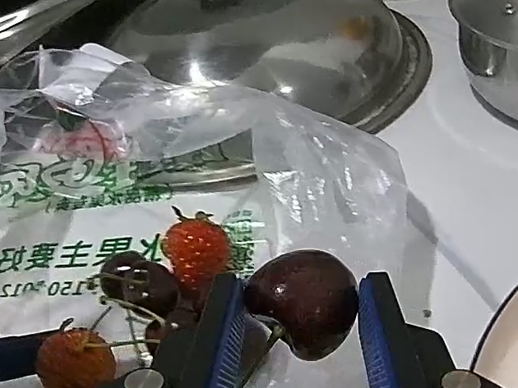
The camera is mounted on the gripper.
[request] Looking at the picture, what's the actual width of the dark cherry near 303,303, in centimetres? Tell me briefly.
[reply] The dark cherry near 303,303 is roughly 2.7 cm across.
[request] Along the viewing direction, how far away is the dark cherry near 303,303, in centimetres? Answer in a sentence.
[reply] The dark cherry near 303,303 is at a depth of 11.4 cm.
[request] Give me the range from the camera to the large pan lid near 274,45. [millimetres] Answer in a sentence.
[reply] The range from the camera to the large pan lid near 274,45 is 343 mm.
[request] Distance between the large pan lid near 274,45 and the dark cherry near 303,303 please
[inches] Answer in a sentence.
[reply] The actual distance between the large pan lid near 274,45 and the dark cherry near 303,303 is close to 10.0 in.
